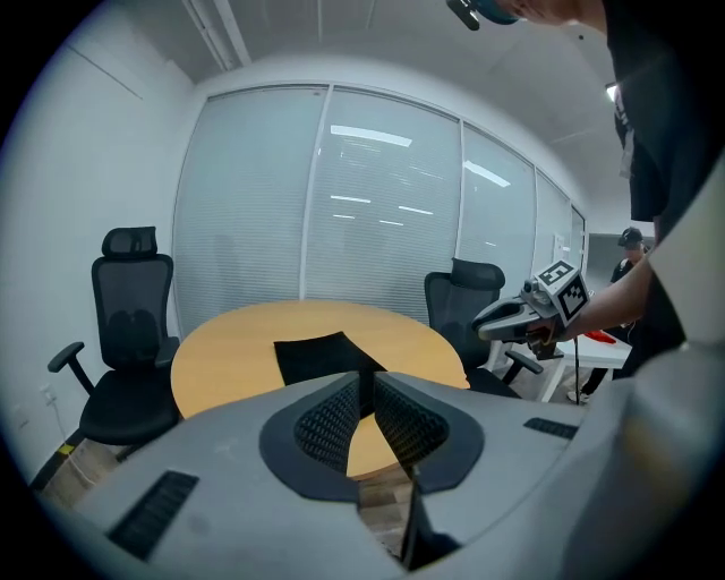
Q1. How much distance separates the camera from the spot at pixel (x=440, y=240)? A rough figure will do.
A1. 1.16m.

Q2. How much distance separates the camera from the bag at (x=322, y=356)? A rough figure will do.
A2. 0.46m.

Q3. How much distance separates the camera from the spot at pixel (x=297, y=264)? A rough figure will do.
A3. 1.04m.

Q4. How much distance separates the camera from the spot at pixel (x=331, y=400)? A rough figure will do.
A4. 0.07m.

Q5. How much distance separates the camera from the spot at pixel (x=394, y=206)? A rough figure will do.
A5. 1.07m.

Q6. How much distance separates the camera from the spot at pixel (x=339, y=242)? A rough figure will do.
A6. 1.06m.

